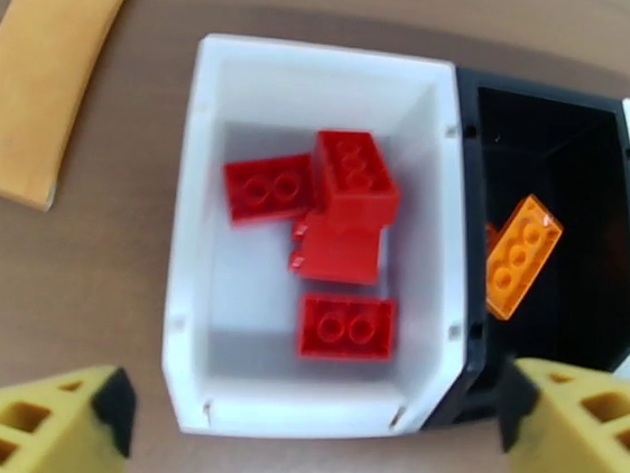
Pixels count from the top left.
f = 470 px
If this picture were rotated 180 degrees, would the flat orange card near (x=42, y=75) end up to the left or right of the orange brick near (x=524, y=254)?
=> right
If the orange brick near (x=524, y=254) and the flat orange card near (x=42, y=75) traded places in a tray, with the orange brick near (x=524, y=254) moving to where the flat orange card near (x=42, y=75) is, which way in the image would the orange brick near (x=524, y=254) move, left or right?
=> left
